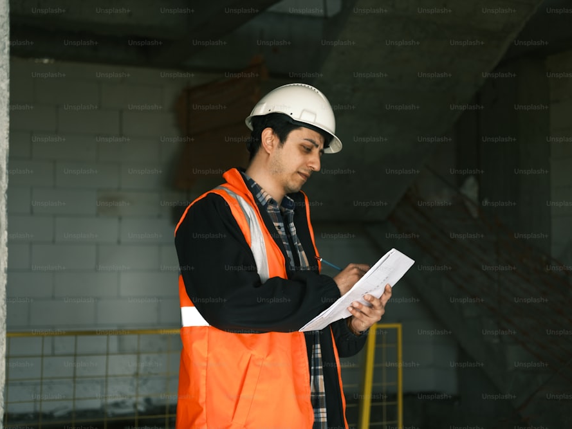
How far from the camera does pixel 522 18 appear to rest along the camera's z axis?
18.1 feet

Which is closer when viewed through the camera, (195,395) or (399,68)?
(195,395)

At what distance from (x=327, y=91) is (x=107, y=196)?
2.86 metres

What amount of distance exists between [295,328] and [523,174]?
600cm

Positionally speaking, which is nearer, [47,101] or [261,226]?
[261,226]

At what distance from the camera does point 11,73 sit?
22.6 ft

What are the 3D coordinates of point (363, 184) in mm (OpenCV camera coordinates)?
(740, -281, 6732)

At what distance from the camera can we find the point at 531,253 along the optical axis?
7.28m

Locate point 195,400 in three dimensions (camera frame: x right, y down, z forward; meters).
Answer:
(-0.29, 0.60, 2.27)

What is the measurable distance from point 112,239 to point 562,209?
474cm

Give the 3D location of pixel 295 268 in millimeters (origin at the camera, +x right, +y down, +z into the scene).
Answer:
(33, 198, 2593)

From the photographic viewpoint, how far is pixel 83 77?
726 centimetres

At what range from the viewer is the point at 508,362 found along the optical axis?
655cm

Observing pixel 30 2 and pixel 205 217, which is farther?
pixel 30 2

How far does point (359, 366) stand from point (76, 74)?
442cm

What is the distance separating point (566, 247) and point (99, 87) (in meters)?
5.13

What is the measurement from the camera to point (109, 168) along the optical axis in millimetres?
7364

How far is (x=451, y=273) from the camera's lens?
7.53m

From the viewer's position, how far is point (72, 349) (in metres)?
7.14

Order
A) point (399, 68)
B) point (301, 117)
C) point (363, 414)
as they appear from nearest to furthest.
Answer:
point (301, 117) → point (363, 414) → point (399, 68)

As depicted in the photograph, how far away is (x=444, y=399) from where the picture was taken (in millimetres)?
8141

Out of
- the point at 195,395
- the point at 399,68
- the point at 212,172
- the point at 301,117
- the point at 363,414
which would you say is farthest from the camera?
the point at 212,172

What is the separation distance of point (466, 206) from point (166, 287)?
3631 millimetres
